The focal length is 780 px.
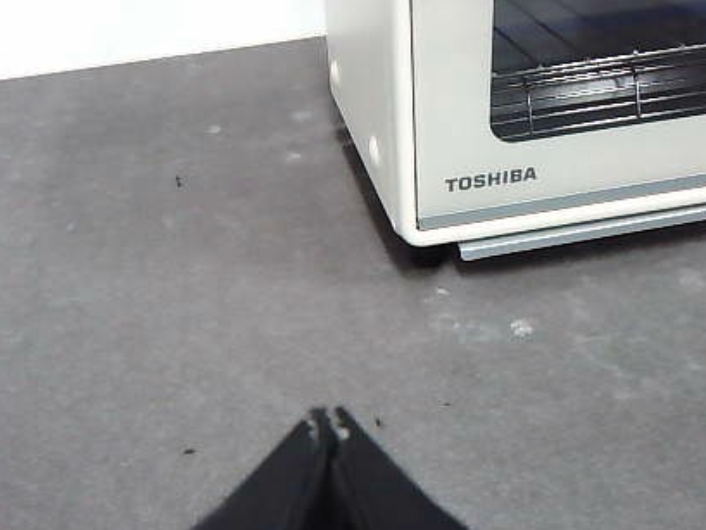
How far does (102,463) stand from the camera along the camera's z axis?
0.294m

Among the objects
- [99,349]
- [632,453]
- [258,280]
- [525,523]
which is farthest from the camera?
[258,280]

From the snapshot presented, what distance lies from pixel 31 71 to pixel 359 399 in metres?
0.541

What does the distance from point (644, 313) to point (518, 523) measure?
13.3 cm

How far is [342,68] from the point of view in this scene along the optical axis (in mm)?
454

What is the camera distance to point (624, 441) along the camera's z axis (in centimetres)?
28.6

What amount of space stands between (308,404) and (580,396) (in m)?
0.107

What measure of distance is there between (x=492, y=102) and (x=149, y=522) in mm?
213

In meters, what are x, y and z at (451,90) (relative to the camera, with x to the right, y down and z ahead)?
(0.040, -0.072, 0.326)

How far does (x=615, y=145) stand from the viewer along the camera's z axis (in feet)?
1.161

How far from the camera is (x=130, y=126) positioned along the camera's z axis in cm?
58.5

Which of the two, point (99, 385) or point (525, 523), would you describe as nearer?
point (525, 523)

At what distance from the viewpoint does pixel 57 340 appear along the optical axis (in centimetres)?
36.2

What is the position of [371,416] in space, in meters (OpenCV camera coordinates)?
(0.007, 0.059, 0.306)

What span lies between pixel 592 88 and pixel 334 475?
27.5cm

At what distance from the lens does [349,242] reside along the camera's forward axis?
41.9cm

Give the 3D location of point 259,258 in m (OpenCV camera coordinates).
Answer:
(-0.049, -0.004, 0.412)

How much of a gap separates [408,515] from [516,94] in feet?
0.879

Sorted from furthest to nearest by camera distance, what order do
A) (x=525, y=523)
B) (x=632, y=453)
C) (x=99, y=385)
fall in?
(x=99, y=385) > (x=632, y=453) > (x=525, y=523)

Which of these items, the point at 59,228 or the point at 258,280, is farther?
the point at 59,228

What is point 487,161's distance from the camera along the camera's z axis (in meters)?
0.346

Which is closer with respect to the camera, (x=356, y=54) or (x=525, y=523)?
(x=525, y=523)

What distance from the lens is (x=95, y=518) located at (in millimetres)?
272
